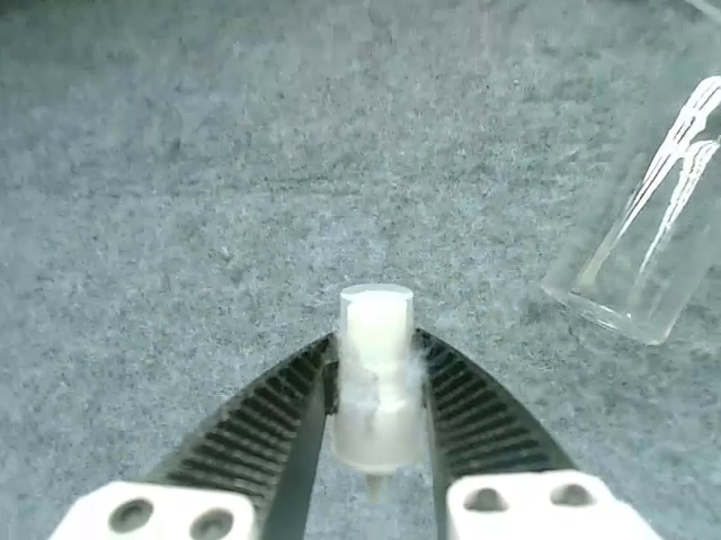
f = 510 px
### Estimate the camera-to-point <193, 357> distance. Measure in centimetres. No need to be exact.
24

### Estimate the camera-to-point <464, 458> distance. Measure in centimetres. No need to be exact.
9

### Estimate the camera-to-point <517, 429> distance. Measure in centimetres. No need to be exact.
9

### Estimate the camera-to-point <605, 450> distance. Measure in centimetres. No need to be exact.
18

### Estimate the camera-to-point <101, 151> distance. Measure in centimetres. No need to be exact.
28

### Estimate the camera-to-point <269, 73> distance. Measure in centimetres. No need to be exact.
26

